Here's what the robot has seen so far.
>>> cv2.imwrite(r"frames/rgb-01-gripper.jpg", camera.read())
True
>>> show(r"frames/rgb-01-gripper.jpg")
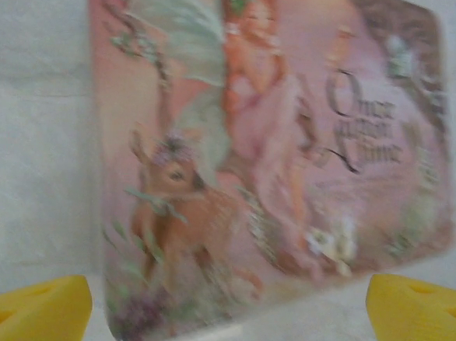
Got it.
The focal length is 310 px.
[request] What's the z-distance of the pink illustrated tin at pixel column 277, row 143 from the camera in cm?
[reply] Its depth is about 15.1 centimetres.
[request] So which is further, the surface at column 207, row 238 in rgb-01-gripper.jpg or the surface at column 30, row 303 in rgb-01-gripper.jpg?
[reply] The surface at column 207, row 238 in rgb-01-gripper.jpg, by depth.
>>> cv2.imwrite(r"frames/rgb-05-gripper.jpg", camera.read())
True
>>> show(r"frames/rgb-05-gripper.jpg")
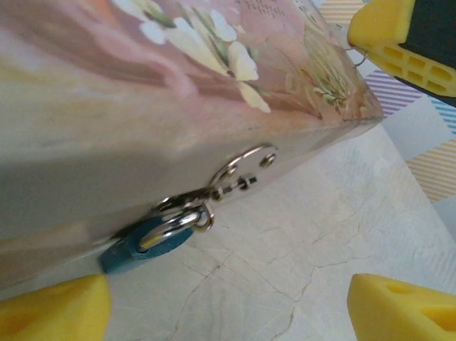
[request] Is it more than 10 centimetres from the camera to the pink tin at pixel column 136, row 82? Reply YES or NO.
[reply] NO
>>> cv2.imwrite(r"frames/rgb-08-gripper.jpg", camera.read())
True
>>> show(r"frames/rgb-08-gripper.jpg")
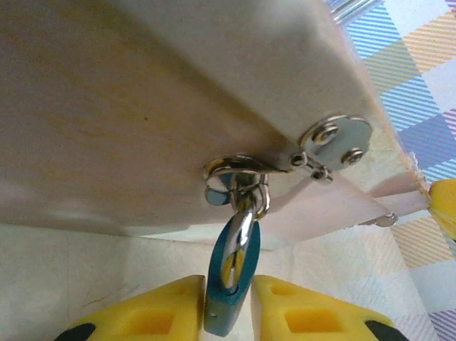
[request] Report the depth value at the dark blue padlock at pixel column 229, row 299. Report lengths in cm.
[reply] Its depth is about 7.3 centimetres.
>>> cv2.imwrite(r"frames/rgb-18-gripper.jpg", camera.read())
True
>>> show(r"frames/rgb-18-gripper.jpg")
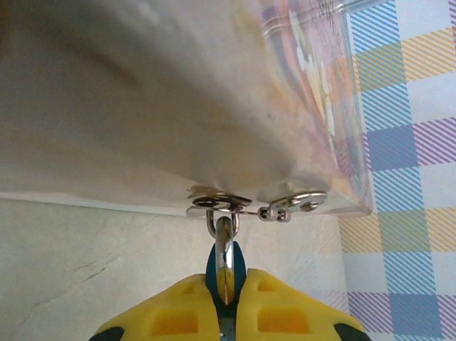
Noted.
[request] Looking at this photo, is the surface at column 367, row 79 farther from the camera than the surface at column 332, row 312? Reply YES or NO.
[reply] YES
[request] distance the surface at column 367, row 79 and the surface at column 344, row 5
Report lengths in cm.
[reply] Straight line: 16.8 centimetres.
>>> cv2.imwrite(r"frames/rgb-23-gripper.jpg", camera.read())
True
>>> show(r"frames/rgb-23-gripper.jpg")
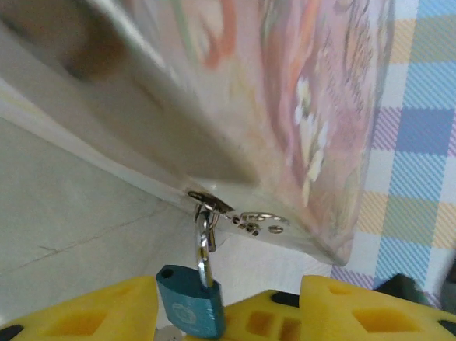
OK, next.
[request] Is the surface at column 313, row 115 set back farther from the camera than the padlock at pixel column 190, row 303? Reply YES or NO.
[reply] NO
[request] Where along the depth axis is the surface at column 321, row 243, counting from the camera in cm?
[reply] It's about 12.2 centimetres away.
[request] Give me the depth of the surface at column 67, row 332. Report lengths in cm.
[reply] Estimated at 6.8 centimetres.
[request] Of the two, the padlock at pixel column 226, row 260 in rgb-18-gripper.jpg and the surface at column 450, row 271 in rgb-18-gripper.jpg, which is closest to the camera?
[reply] The padlock at pixel column 226, row 260 in rgb-18-gripper.jpg is closest.
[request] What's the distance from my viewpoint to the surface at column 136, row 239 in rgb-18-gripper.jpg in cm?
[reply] 12.9 centimetres.
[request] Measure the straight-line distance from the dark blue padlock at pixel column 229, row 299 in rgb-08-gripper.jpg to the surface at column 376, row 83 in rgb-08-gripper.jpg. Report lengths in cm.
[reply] Best guess: 69.3 centimetres.
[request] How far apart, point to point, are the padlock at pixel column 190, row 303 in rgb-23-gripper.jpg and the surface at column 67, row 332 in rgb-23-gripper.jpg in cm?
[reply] About 4.8 centimetres.
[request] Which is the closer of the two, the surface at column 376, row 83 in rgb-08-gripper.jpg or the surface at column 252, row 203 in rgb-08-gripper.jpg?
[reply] I'd say the surface at column 252, row 203 in rgb-08-gripper.jpg.
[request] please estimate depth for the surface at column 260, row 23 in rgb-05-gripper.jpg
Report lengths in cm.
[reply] It's roughly 12.1 centimetres from the lens.
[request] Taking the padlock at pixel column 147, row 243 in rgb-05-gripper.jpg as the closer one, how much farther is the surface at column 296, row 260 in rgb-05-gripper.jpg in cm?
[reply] Close to 9.9 centimetres.
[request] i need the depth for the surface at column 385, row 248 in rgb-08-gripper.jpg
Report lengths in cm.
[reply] 46.0 centimetres.
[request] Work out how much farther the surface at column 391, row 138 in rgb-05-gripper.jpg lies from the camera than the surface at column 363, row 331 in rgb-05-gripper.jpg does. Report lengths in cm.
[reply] The gap is 49.2 centimetres.
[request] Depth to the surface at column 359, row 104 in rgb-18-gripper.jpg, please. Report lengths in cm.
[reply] 67.4 centimetres or so.
